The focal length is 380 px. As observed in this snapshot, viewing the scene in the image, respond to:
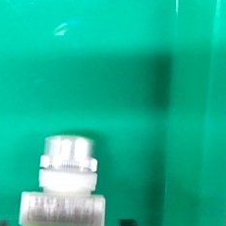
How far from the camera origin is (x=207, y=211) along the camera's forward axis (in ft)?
0.59

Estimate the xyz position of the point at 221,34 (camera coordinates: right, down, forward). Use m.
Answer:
(0.044, -0.032, 0.159)

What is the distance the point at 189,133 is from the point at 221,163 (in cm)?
2.0

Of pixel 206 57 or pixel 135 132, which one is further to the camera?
pixel 135 132

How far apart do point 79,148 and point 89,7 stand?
67mm

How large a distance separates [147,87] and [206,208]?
0.210 feet

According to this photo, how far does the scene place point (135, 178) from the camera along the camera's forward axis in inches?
8.08

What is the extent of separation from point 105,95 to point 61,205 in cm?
5.7

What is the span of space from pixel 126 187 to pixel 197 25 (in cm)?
9.1

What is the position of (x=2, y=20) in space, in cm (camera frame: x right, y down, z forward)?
(-5.3, -4.4, 17.7)

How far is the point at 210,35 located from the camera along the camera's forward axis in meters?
0.16

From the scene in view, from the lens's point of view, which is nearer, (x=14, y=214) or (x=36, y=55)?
(x=36, y=55)

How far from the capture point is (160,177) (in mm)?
206

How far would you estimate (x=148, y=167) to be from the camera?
20.4 cm

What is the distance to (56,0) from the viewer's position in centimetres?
17.7

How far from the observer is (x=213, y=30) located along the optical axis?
0.16 meters

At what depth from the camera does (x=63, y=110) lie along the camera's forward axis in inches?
7.56

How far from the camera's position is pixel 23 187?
20.2 cm

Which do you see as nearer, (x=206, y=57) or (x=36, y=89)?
(x=206, y=57)

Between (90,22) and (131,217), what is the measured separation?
0.11 meters

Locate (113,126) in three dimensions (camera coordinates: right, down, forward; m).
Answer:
(0.000, 0.007, 0.196)
